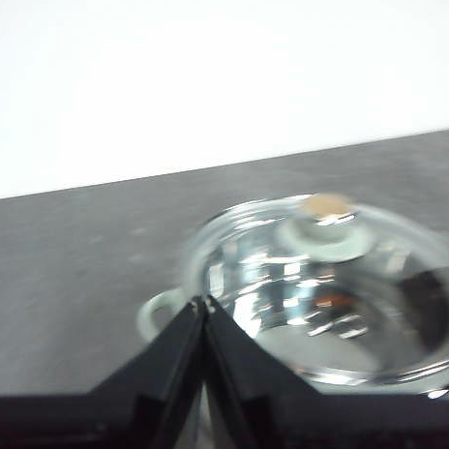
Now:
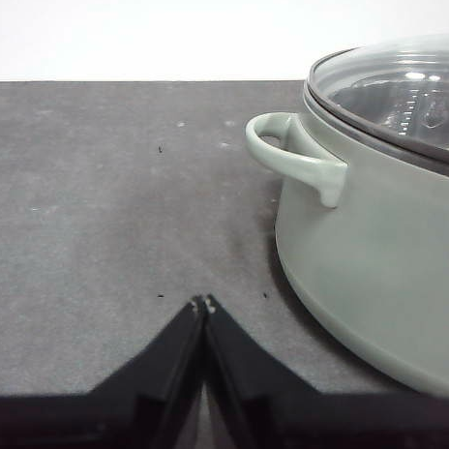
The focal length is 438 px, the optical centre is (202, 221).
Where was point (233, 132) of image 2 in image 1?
[145, 239]
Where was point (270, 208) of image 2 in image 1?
hidden
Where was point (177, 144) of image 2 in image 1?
[96, 264]
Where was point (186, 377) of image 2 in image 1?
on the gripper
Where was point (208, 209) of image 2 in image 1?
[129, 334]
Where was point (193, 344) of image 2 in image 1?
on the gripper
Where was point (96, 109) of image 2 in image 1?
[18, 234]
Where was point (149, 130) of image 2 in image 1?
[70, 251]
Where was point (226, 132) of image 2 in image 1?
[138, 241]
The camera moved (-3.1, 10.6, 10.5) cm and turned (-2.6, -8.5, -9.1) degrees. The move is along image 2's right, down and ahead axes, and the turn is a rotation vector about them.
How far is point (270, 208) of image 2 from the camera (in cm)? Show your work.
Match in image 1: hidden, so can't triangulate
Depth ≈ 40.1 cm
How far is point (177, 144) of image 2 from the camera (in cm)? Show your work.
Match in image 1: (96, 264)
Lens distortion: small
Corrected for the turn = (96, 264) rotated by (2.6, 8.5, 9.1) degrees = (159, 231)
Disparity in y = 231 − 144 = 87 px
Pixels from centre = 231 − 221 = 10 px
Depth = (focal length × move down − pixels from centre × move ahead) / disparity = (438 × 10.6 − 10 × 10.5) / 87 = (4642.8 − 105) / 87 = 4537.8 / 87 = 52.2 cm
